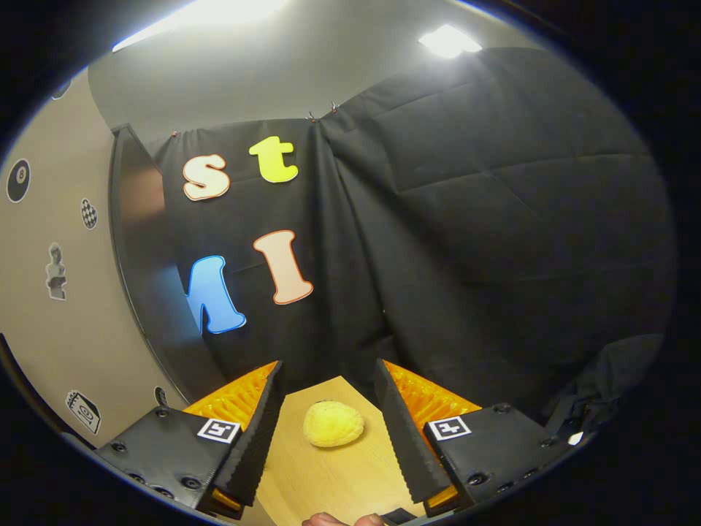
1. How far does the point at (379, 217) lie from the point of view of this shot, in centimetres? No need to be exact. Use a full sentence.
The distance between the lens and the point at (379, 217) is 29 centimetres.
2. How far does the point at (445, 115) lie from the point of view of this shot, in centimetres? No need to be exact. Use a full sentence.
The distance between the lens and the point at (445, 115) is 21 centimetres.
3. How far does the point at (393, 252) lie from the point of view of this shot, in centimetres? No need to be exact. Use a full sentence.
The distance between the lens and the point at (393, 252) is 29 centimetres.
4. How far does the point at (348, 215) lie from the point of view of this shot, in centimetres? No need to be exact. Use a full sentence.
The distance between the lens and the point at (348, 215) is 32 centimetres.
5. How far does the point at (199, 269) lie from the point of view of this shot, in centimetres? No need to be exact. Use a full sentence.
The distance between the lens and the point at (199, 269) is 23 centimetres.
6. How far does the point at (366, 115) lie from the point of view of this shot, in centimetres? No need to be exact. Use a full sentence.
The distance between the lens and the point at (366, 115) is 27 centimetres.
